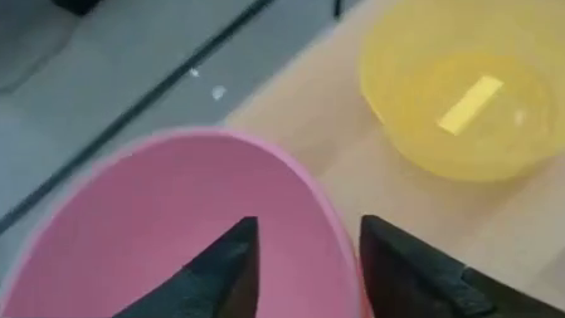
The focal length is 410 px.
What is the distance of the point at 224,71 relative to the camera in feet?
5.43

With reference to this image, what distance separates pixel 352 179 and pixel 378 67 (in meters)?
0.07

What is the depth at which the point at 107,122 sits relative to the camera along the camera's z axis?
1704 millimetres

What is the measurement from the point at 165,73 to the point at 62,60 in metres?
0.62

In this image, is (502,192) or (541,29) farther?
(541,29)

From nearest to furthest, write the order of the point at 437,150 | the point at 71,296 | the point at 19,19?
the point at 71,296, the point at 437,150, the point at 19,19

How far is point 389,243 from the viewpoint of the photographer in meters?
0.09

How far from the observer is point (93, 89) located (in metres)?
1.81

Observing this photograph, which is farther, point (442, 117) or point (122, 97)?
point (122, 97)

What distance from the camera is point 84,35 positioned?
199.0 centimetres

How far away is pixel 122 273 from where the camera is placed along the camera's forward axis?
206 millimetres

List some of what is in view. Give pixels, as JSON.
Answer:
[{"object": "pink bowl", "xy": [173, 254]}]

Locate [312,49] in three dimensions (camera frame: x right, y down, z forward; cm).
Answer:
(2.1, -7.8, 29.2)

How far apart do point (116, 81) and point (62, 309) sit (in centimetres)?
177.2

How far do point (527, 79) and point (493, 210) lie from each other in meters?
0.08

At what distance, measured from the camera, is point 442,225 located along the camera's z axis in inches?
8.34

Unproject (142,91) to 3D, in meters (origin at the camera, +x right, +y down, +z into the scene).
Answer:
(-0.594, -0.289, 1.728)

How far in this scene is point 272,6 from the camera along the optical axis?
1738 millimetres
